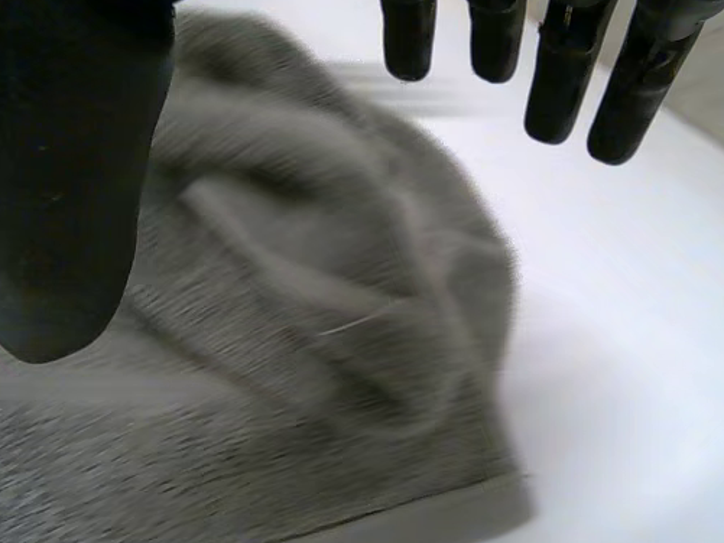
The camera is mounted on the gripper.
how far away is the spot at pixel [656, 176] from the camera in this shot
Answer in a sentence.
Looking through the camera, the spot at pixel [656, 176] is about 51 cm away.
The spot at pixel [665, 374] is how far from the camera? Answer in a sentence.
The spot at pixel [665, 374] has a depth from the camera of 31 cm.
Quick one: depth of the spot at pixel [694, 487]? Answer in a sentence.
Along the camera's viewing axis, the spot at pixel [694, 487] is 25 cm out.
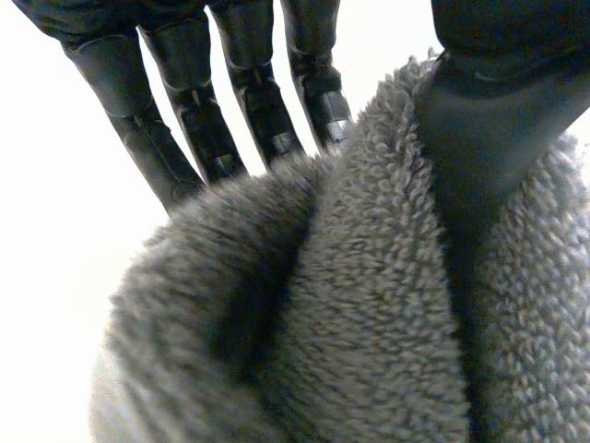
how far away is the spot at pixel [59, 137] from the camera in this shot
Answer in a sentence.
Looking through the camera, the spot at pixel [59, 137] is about 63 cm away.
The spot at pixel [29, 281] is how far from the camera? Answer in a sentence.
The spot at pixel [29, 281] has a depth from the camera of 56 cm.
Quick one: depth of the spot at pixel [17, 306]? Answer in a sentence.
Along the camera's viewing axis, the spot at pixel [17, 306] is 55 cm out.
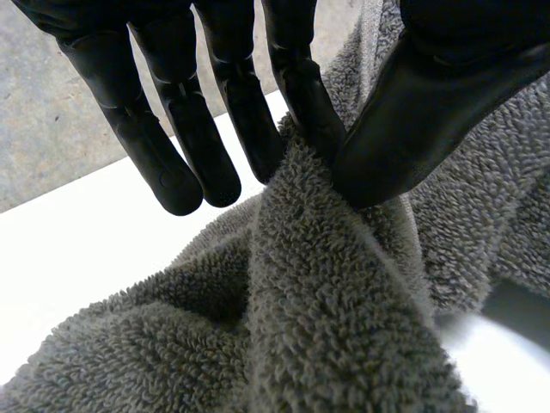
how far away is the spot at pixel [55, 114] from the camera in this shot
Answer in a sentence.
Looking through the camera, the spot at pixel [55, 114] is about 53 cm away.
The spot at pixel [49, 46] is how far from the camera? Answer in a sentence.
The spot at pixel [49, 46] has a depth from the camera of 50 cm.
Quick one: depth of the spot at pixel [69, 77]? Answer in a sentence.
Along the camera's viewing axis, the spot at pixel [69, 77] is 53 cm out.
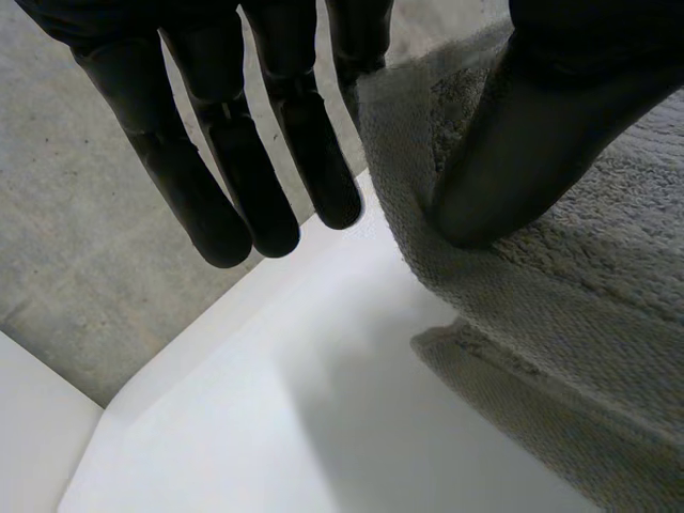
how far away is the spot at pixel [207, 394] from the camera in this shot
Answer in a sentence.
Looking through the camera, the spot at pixel [207, 394] is about 29 cm away.
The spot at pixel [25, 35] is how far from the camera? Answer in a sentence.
The spot at pixel [25, 35] has a depth from the camera of 41 cm.
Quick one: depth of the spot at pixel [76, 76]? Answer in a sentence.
Along the camera's viewing axis, the spot at pixel [76, 76] is 42 cm out.
